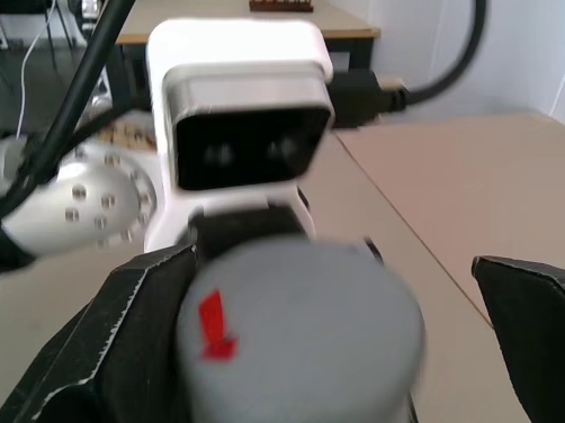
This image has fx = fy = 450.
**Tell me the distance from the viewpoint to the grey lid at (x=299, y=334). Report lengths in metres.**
Approximately 0.079 m

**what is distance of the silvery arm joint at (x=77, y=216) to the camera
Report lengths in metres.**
Approximately 0.202 m

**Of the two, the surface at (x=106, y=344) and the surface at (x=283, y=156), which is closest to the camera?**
The surface at (x=106, y=344)

